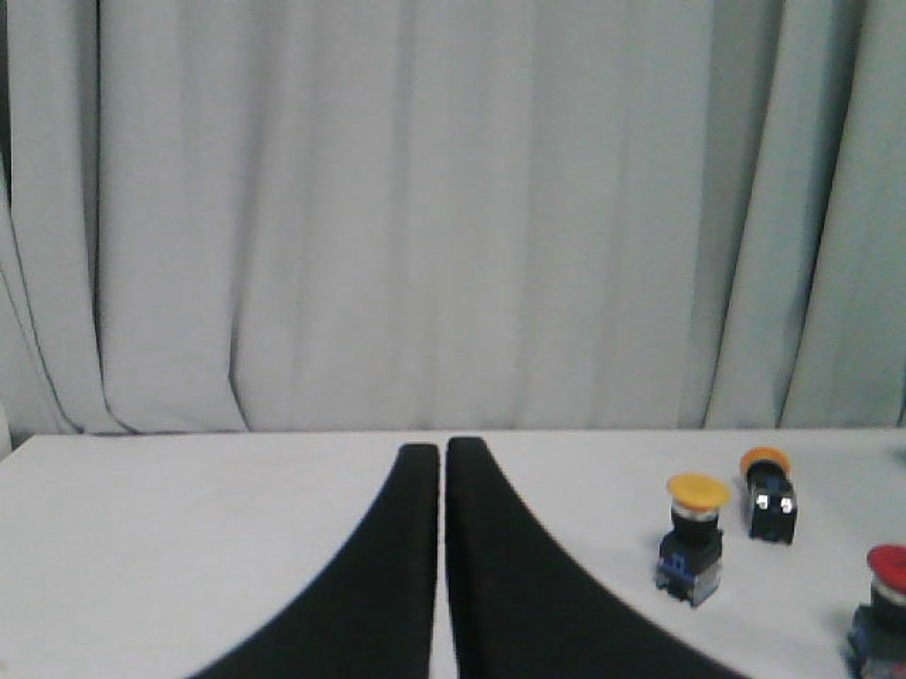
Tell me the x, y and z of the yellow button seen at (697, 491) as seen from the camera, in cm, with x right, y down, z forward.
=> (15.6, 11.8, 44.8)
